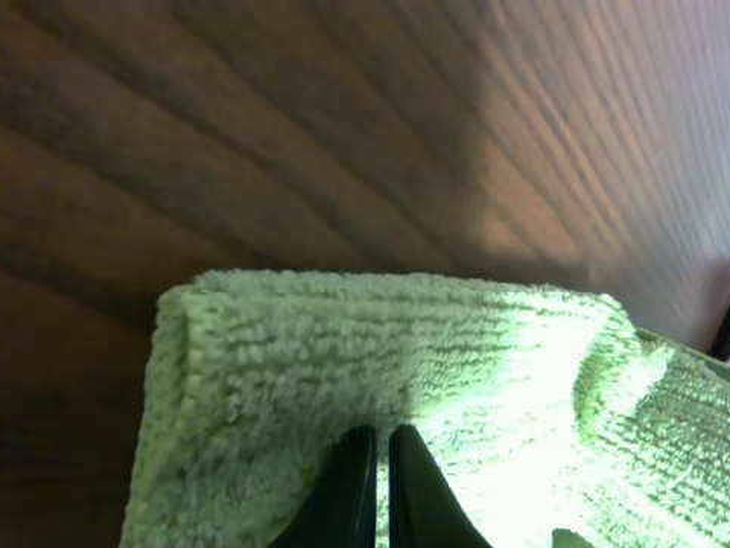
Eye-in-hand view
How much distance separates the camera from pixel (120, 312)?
Approximately 2.6 inches.
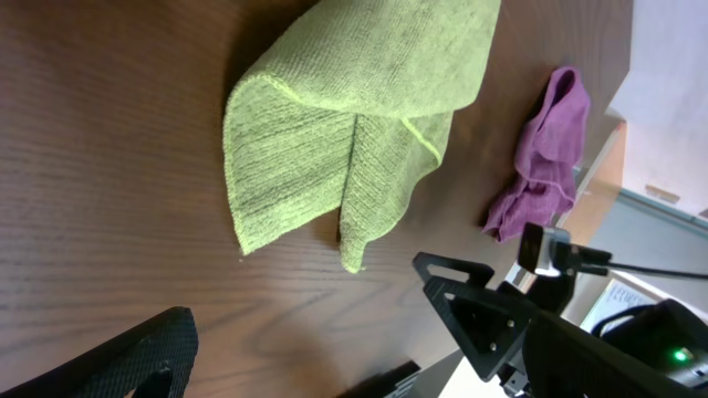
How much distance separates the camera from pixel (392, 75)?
Approximately 7.8 inches.
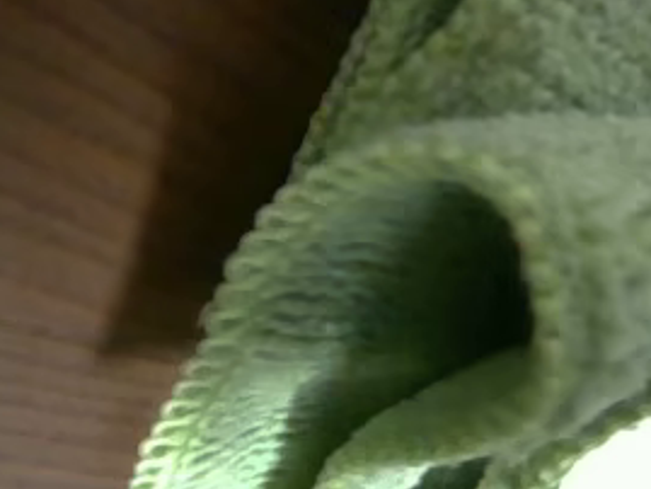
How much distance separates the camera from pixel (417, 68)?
Approximately 3.1 inches.
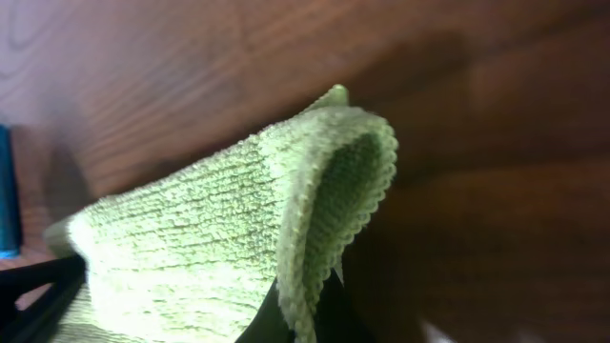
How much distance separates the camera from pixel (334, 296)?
Approximately 2.7 inches.
